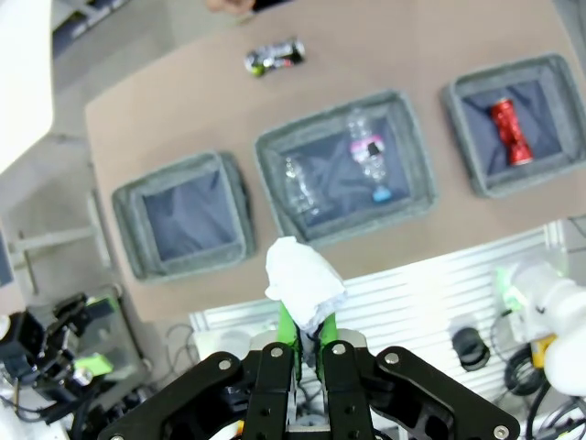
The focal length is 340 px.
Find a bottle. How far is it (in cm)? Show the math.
Position in the image: (364, 146)
Opposite edges: (353, 157), (381, 152)
Span in the image = √((381 - 353)² + (157 - 152)²) = 28 px
Physical span ≈ 5.1 cm
Depth = focal length · physical span / span in the image = 340 · 5.1 / 28 = 61.9 cm
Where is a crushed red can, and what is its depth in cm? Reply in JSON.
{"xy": [519, 155], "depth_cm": 50.4}
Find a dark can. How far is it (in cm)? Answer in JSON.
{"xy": [286, 54], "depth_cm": 58.4}
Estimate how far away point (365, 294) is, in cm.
80.7
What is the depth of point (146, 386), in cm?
194.1
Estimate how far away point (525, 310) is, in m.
0.635
